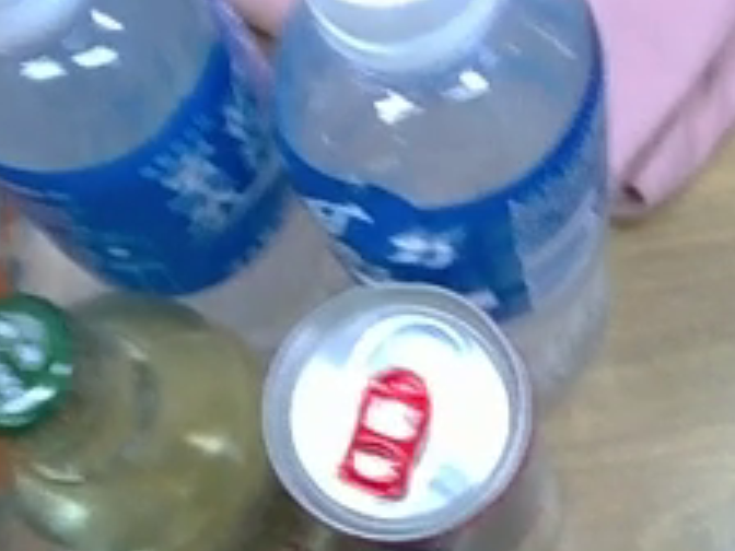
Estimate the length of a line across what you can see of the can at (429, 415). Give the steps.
Physical size ≈ 5.0 cm
Opposite edges: (375, 543), (476, 308)
Size in the image = sqrt((476 - 375)^2 + (543 - 308)^2) = 256 px
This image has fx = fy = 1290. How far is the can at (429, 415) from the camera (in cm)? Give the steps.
Depth = focal length * physical size / size in the image = 1290 * 5.0 / 256 = 25.2 cm
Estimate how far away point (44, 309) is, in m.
0.236
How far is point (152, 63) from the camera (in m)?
0.238
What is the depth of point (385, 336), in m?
0.255
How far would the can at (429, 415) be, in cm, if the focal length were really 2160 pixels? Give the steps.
Depth = focal length * physical size / size in the image = 2160 * 5.0 / 256 = 42.2 cm
